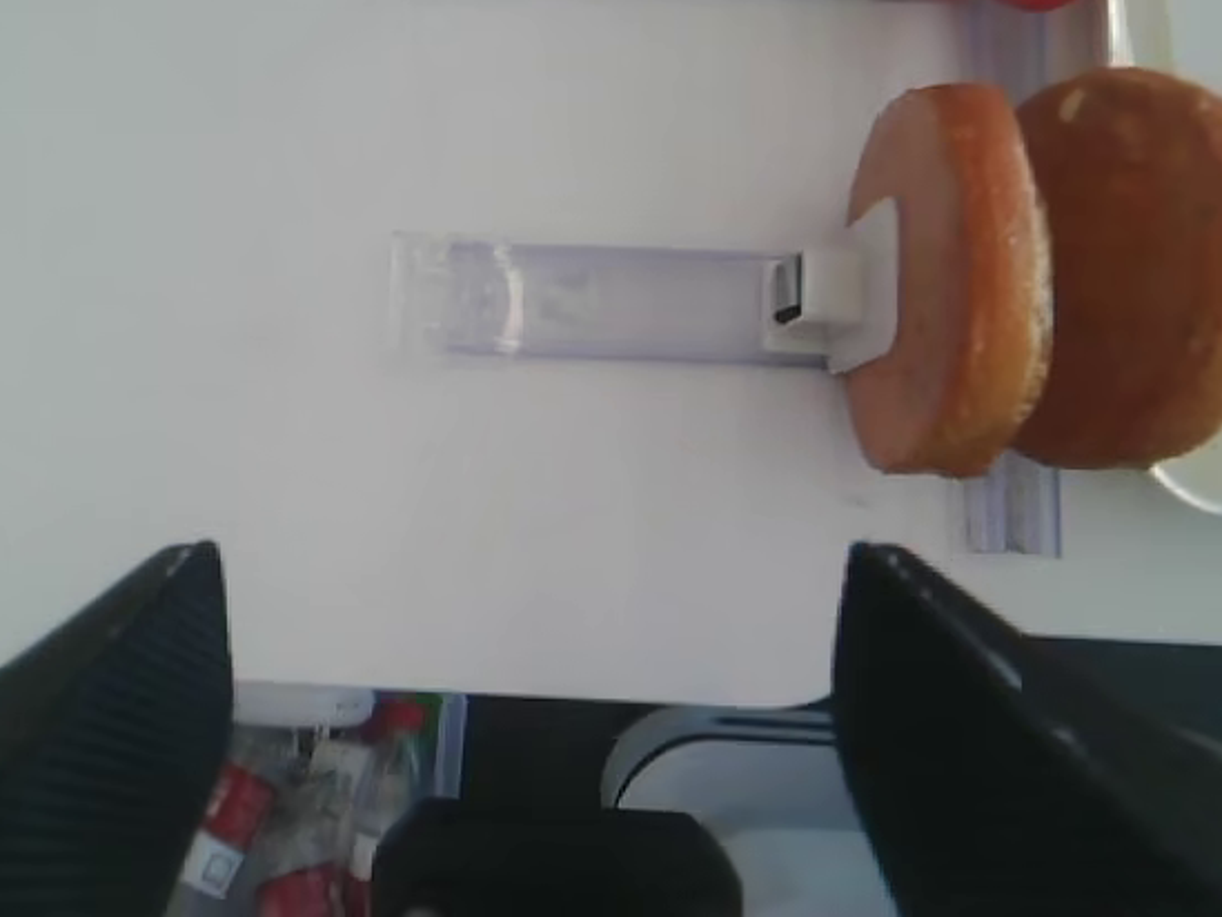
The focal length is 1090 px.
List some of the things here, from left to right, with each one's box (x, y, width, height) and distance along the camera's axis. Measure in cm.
1. clear plastic strip: [394, 234, 430, 133], 31.6 cm
2. white plastic clip: [761, 198, 138, 176], 27.2 cm
3. brown bread bun: [846, 85, 205, 391], 22.1 cm

